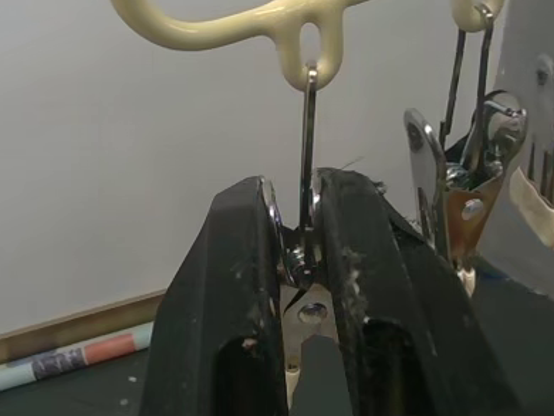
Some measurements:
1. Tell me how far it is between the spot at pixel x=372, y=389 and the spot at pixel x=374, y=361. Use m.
0.003 metres
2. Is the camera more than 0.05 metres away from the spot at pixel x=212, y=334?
yes
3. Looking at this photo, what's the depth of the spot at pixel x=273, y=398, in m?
0.065 metres
